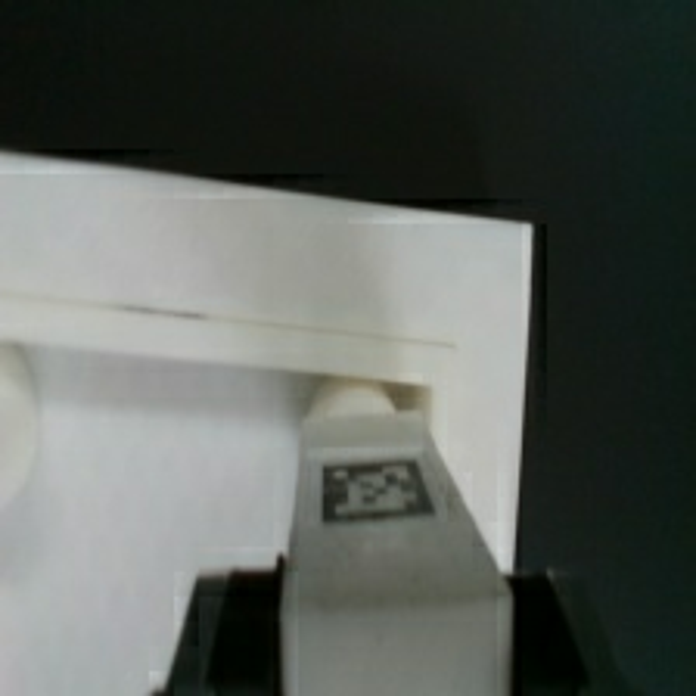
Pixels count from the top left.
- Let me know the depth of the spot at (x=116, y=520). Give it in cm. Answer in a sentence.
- The depth is 15 cm.
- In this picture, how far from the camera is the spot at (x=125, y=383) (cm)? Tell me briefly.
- About 15 cm.
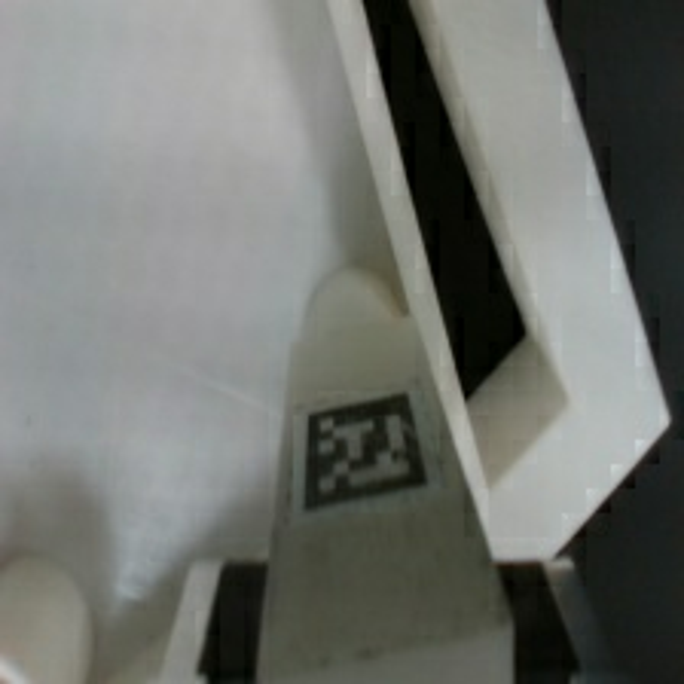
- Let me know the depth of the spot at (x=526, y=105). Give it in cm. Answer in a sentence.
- The depth is 11 cm.
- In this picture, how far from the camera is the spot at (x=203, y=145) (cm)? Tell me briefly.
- About 13 cm.
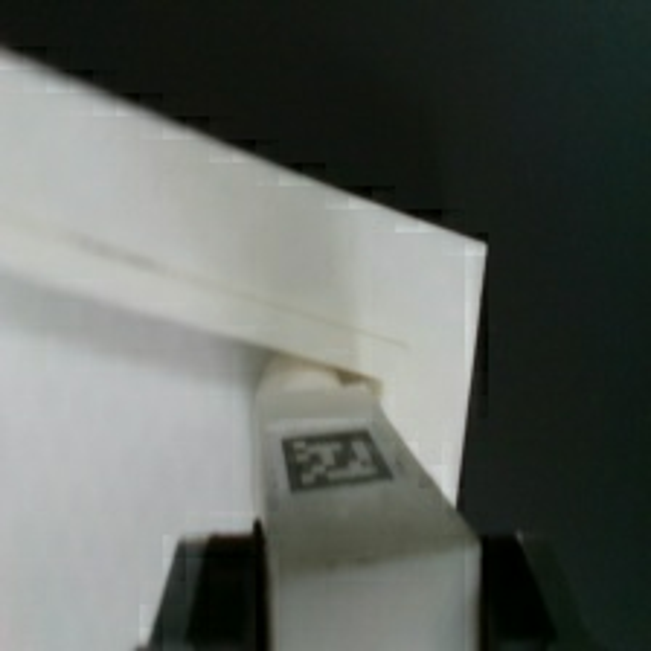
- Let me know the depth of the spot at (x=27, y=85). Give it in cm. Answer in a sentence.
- The depth is 11 cm.
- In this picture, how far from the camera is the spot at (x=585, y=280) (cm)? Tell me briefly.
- About 17 cm.
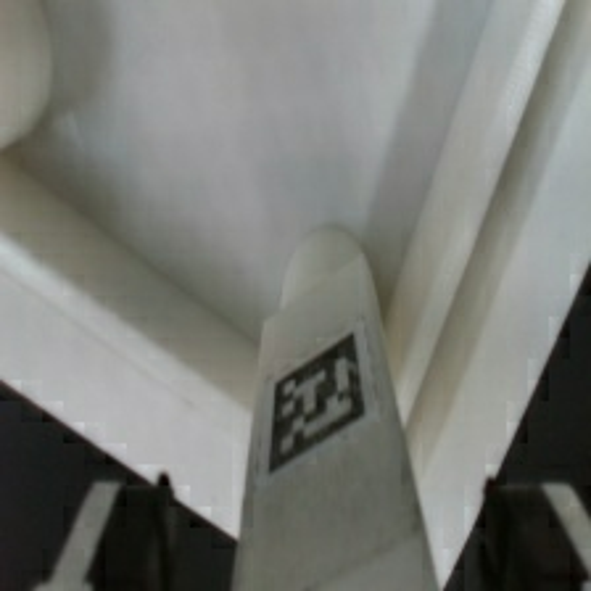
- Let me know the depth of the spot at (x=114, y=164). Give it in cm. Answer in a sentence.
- The depth is 13 cm.
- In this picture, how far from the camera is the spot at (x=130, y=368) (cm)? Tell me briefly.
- About 12 cm.
